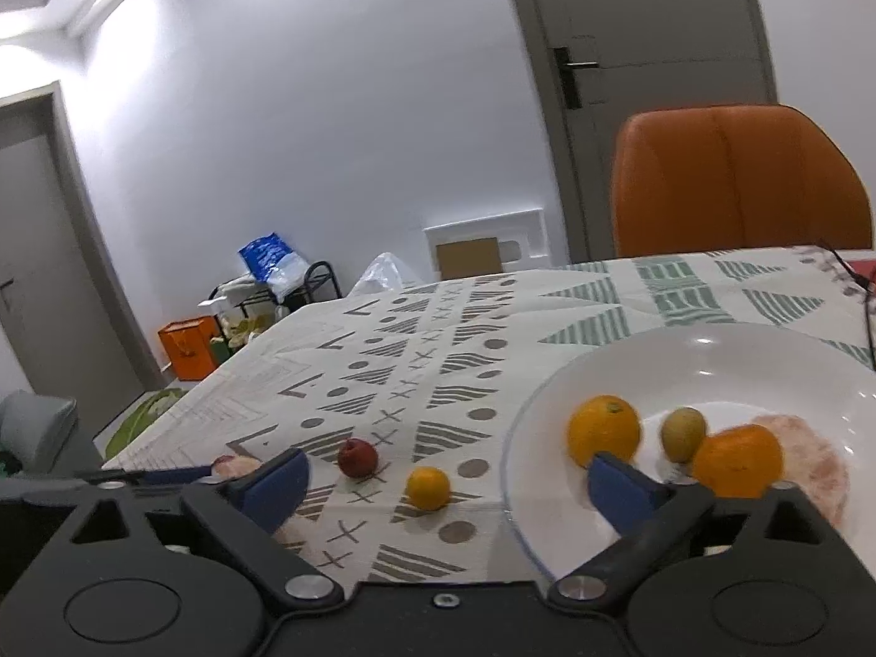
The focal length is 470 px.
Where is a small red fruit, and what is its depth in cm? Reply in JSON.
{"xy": [356, 458], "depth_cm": 27.8}
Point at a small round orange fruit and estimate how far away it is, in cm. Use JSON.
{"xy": [739, 461], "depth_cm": 16.5}
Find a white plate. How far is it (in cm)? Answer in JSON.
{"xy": [739, 371], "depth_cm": 23.7}
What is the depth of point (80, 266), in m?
2.118
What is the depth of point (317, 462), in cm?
30.4
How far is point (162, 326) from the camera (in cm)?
252.5
